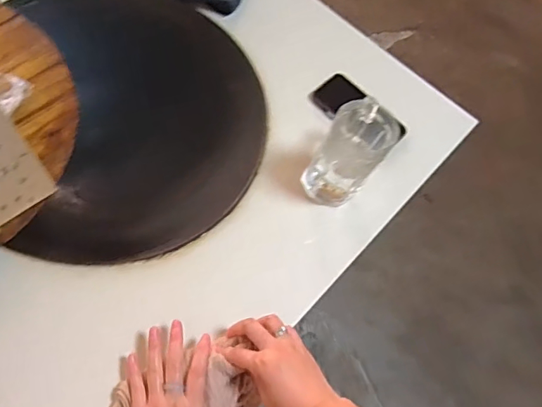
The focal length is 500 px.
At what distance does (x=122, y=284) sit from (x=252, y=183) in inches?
9.01

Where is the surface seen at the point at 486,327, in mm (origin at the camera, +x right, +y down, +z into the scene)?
(657, 384, 1638)

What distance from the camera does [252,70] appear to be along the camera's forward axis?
0.803 meters

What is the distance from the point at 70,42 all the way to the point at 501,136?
1837 mm

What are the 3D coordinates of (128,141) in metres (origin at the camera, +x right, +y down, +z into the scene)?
(-0.235, -0.101, 0.794)

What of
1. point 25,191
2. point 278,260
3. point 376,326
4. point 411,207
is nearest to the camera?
point 25,191

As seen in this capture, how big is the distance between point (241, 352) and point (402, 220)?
1.249m

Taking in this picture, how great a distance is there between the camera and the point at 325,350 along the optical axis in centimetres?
144.5

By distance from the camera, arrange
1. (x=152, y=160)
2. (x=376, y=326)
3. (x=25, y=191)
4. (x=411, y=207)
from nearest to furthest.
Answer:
(x=25, y=191) < (x=152, y=160) < (x=376, y=326) < (x=411, y=207)

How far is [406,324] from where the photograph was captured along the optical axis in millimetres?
1580

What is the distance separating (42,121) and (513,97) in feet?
6.667

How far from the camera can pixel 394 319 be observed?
61.81 inches

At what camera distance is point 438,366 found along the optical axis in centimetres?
156.3

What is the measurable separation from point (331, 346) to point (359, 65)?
872 mm

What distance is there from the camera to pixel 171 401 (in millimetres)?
530

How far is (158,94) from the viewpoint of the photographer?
816 mm

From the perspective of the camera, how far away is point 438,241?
1.720m

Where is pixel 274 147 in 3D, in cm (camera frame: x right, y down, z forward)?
(0.3, -8.3, 74.4)

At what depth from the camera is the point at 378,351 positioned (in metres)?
1.503

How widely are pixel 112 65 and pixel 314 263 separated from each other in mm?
461

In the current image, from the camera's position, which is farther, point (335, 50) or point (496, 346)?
point (496, 346)

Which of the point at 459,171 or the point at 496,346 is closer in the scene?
the point at 496,346

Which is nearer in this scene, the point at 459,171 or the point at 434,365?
the point at 434,365
